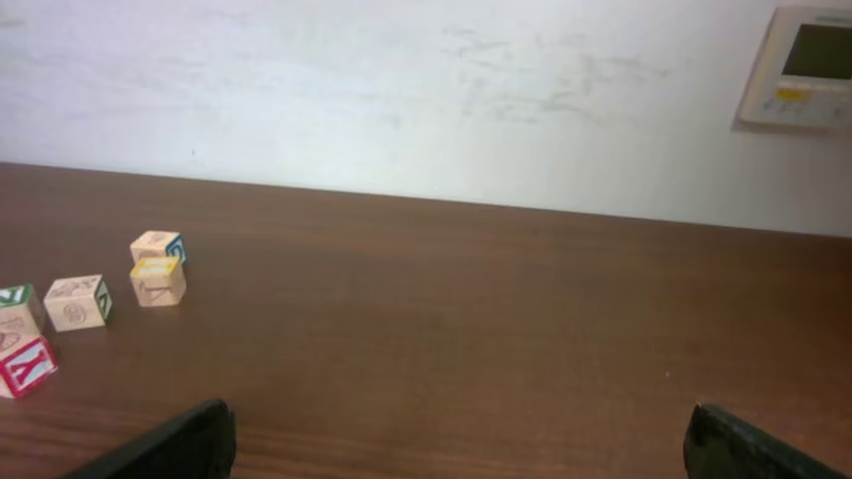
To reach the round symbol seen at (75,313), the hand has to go left.
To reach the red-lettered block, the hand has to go left.
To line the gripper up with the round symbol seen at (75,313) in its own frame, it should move 289 mm left and 115 mm down.
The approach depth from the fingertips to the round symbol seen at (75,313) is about 225 mm.
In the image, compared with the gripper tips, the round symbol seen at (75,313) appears higher.
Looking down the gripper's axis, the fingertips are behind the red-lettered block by 170 mm.
